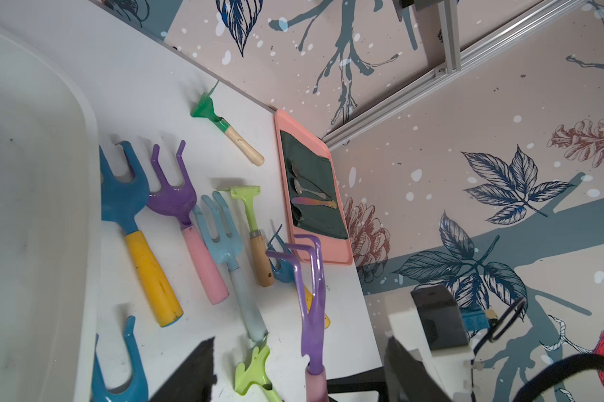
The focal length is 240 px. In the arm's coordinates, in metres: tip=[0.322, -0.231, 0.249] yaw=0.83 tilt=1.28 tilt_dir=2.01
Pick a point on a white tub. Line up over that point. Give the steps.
White tub: at (28, 164)
Where the gripper would land: (92, 374)
Error right in the picture ≈ -0.115 m
Error up in the picture ≈ 0.148 m
Picture right, in the arm's axes = (cos(yaw), sin(yaw)) = (cos(0.83), sin(0.83)) = (0.675, 0.738)
Picture up, in the arm's axes = (-sin(yaw), cos(yaw)) = (-0.738, 0.675)
Move = error right × picture right + error up × picture up = -0.115 × (0.675, 0.738) + 0.148 × (-0.738, 0.675) = (-0.187, 0.015) m
New position = tip + move = (0.322, -0.231) + (-0.187, 0.015) = (0.135, -0.216) m
Distance to move = √((-0.187)² + 0.015²) = 0.188 m
Already lined up (within 0.02 m)? 0.188 ≥ 0.02, so no
